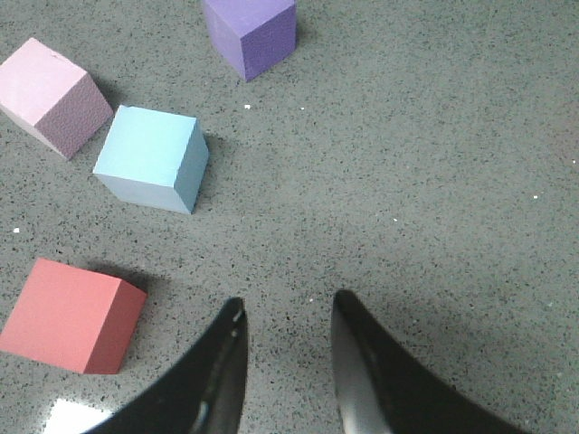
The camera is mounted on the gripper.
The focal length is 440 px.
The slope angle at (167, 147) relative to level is 0°.
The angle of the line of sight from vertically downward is 19°.
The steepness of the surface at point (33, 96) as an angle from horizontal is 0°.
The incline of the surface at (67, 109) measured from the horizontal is 89°.
